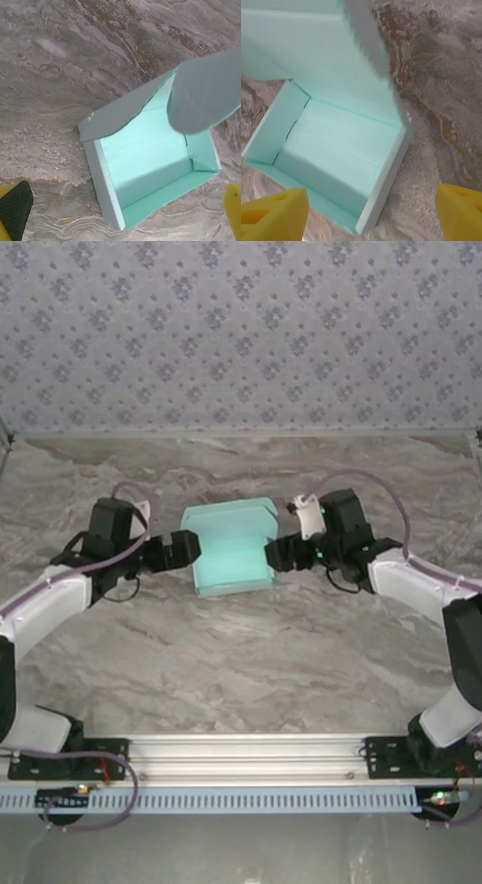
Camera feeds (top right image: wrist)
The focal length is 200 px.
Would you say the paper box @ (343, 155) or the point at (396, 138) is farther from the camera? paper box @ (343, 155)
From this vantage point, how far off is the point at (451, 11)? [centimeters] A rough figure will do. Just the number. 24
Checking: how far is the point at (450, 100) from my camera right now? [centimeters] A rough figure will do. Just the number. 20
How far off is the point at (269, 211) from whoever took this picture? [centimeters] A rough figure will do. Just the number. 7
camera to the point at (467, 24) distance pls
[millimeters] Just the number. 225
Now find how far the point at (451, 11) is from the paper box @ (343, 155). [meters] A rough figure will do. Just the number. 0.22
